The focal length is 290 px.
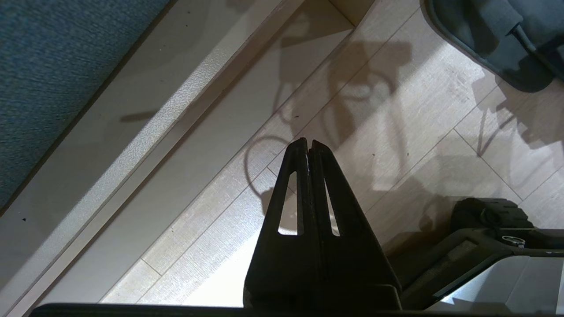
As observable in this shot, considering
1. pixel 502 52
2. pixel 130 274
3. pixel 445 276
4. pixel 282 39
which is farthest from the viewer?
pixel 130 274

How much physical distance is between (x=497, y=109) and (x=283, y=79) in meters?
0.396

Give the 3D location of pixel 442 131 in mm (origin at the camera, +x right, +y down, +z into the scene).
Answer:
(293, -52, 522)

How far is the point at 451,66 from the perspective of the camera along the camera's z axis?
0.504 meters

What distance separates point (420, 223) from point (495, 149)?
19.1 centimetres

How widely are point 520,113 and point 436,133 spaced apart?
0.500ft

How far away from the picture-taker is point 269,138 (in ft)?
1.739

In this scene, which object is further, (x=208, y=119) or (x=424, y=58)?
(x=424, y=58)

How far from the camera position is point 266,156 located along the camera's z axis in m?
0.535

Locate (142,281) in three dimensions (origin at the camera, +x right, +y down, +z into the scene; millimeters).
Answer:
(-281, 246, 575)

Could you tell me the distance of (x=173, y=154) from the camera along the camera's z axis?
0.463 meters

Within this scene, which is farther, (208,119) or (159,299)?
(159,299)

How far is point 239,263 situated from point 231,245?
40 millimetres

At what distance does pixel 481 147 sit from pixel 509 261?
0.960 ft

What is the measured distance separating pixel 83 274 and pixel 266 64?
47.9 centimetres

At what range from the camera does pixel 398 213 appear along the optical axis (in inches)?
21.56

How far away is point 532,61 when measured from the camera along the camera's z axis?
1.580 feet

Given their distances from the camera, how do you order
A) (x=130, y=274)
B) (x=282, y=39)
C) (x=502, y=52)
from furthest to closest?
1. (x=130, y=274)
2. (x=502, y=52)
3. (x=282, y=39)

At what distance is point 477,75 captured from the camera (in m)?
0.505

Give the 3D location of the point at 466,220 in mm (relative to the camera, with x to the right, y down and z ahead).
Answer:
(313, 102, 481)

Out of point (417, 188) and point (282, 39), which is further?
point (417, 188)

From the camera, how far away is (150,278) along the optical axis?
57.4 cm

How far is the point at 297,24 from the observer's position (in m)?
0.425
